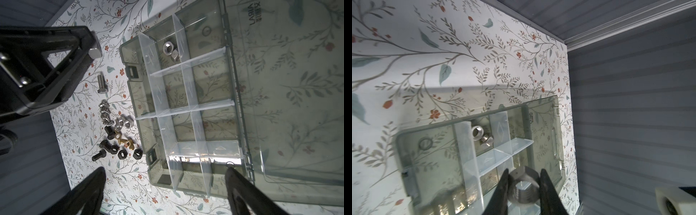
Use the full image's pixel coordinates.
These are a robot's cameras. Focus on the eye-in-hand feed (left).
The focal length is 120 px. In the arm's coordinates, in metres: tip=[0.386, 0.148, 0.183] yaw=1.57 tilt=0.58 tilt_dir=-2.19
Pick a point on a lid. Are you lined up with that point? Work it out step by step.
Lid: at (298, 93)
Spot straight below the gripper: (204, 119)
Error right in the picture: about 0.131 m
Error up in the picture: about 0.053 m
Picture right, in the arm's axes = (cos(yaw), sin(yaw)) = (cos(1.57), sin(1.57)) = (0.001, 1.000)
Picture up, in the arm's axes = (-sin(yaw), cos(yaw)) = (-1.000, 0.001)
Move = error right * picture right + error up * picture up = 0.131 * (0.001, 1.000) + 0.053 * (-1.000, 0.001) = (-0.053, 0.131) m
Goal = tip + move = (0.386, 0.148) + (-0.053, 0.131) = (0.333, 0.279) m
Distance to move = sqrt((-0.053)^2 + 0.131^2) = 0.141 m
Lined up (within 0.02 m)? 0.141 >= 0.02, so no
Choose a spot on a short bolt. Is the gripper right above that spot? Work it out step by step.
Short bolt: at (174, 54)
Spot straight below the gripper: (204, 119)
Error right in the picture: about -0.053 m
Error up in the picture: about 0.117 m
Picture right, in the arm's axes = (cos(yaw), sin(yaw)) = (cos(1.57), sin(1.57)) = (0.001, 1.000)
Picture up, in the arm's axes = (-sin(yaw), cos(yaw)) = (-1.000, 0.001)
Move = error right * picture right + error up * picture up = -0.053 * (0.001, 1.000) + 0.117 * (-1.000, 0.001) = (-0.117, -0.053) m
Goal = tip + move = (0.386, 0.148) + (-0.117, -0.053) = (0.269, 0.095) m
Distance to move = sqrt((-0.117)^2 + (-0.053)^2) = 0.128 m
Lined up (within 0.02 m)? 0.128 >= 0.02, so no
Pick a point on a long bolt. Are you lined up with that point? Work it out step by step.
Long bolt: at (101, 83)
Spot straight below the gripper: (204, 119)
Error right in the picture: about -0.288 m
Error up in the picture: about 0.072 m
Picture right, in the arm's axes = (cos(yaw), sin(yaw)) = (cos(1.57), sin(1.57)) = (0.001, 1.000)
Picture up, in the arm's axes = (-sin(yaw), cos(yaw)) = (-1.000, 0.001)
Move = error right * picture right + error up * picture up = -0.288 * (0.001, 1.000) + 0.072 * (-1.000, 0.001) = (-0.072, -0.288) m
Goal = tip + move = (0.386, 0.148) + (-0.072, -0.288) = (0.314, -0.140) m
Distance to move = sqrt((-0.072)^2 + (-0.288)^2) = 0.297 m
Lined up (within 0.02 m)? 0.297 >= 0.02, so no
